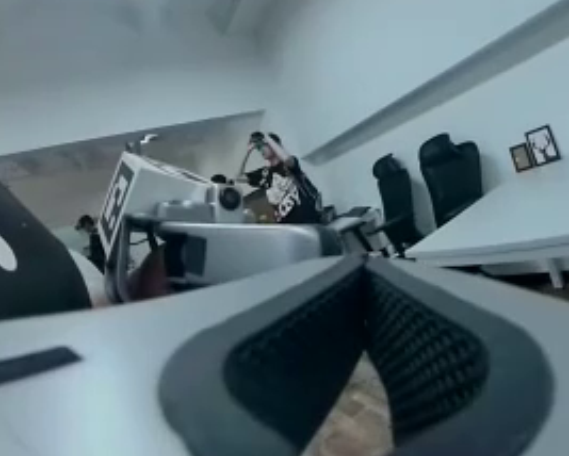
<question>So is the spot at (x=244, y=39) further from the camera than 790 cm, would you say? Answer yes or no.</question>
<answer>no</answer>
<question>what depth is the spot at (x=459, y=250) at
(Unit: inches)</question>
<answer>around 36.9 in</answer>
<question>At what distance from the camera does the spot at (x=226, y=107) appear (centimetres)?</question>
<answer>around 314.7 cm</answer>
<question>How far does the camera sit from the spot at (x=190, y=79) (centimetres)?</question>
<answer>around 302.7 cm</answer>
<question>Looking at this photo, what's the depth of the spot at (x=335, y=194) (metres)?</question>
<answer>around 3.277 m</answer>
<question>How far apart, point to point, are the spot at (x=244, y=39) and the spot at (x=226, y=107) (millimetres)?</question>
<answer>around 857 mm</answer>
